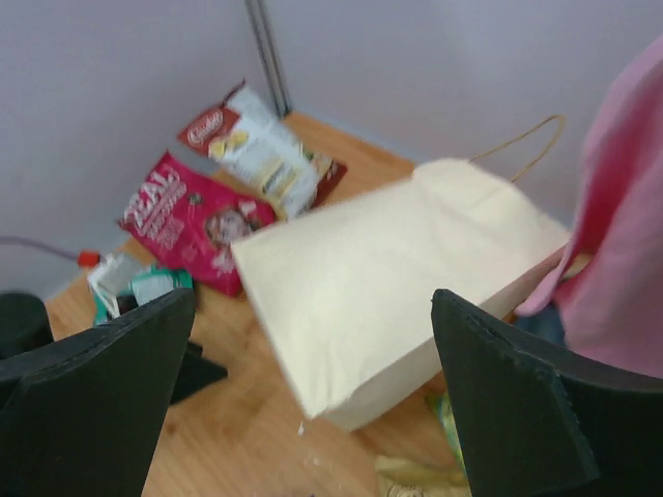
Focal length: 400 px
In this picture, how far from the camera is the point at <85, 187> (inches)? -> around 27.8 in
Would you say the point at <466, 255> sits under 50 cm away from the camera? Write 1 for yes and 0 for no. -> 1
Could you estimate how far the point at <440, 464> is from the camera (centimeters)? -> around 45.1 cm
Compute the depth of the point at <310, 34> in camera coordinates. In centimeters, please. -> around 73.9 cm
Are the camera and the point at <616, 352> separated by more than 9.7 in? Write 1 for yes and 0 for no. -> 1
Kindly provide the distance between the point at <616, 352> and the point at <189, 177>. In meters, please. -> around 0.638 m
